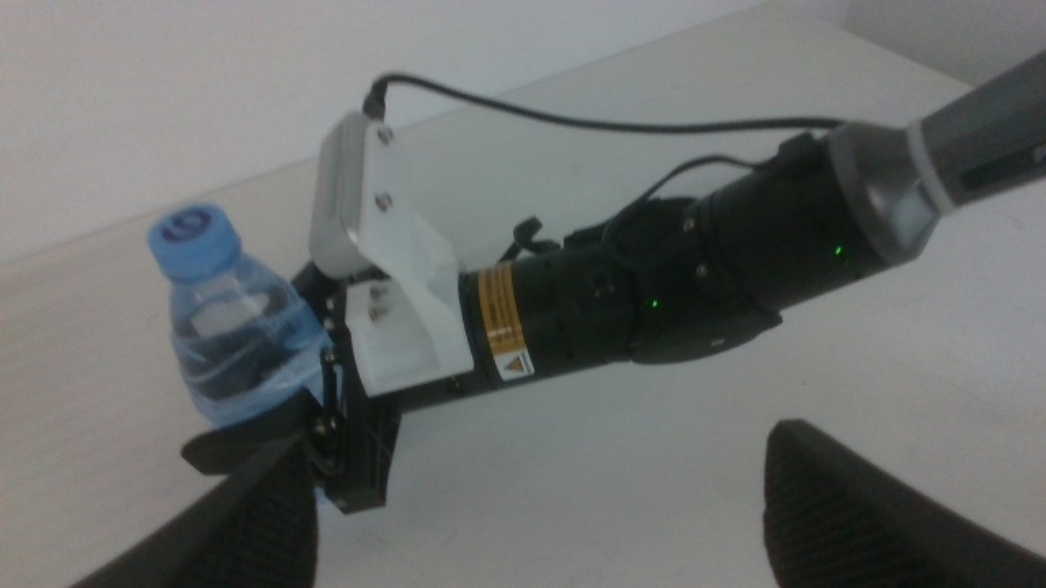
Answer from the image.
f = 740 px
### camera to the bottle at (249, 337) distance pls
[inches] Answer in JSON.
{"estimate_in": 11.6}

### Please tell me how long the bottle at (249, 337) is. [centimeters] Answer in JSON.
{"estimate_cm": 8.5}

